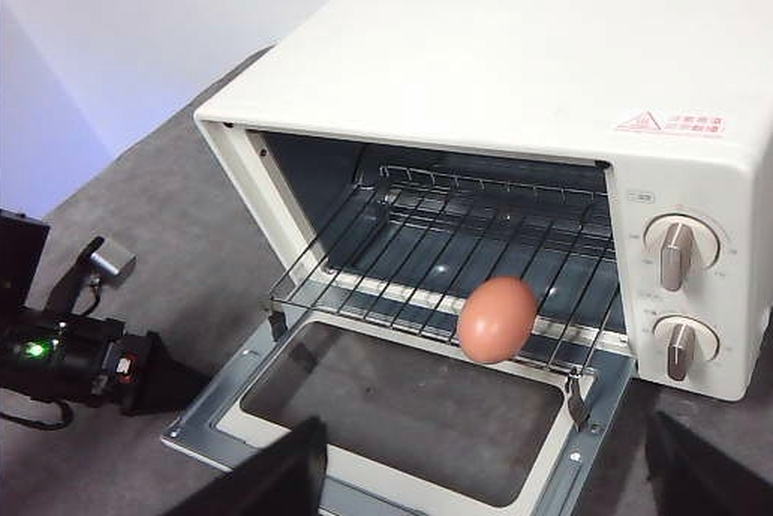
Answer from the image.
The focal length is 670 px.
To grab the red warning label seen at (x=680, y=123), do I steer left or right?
Right for the red warning label seen at (x=680, y=123).
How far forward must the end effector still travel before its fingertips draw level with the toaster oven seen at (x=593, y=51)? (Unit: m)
Close to 0.305m.
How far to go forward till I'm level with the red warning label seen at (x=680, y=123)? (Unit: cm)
I'd say 22.0cm.
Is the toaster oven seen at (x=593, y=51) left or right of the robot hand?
It's right for the toaster oven seen at (x=593, y=51).
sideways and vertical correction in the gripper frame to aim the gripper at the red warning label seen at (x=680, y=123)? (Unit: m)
Go 0.092m to the right and 0.022m up.
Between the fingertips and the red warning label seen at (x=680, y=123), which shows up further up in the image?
In the image, the red warning label seen at (x=680, y=123) appears further up.
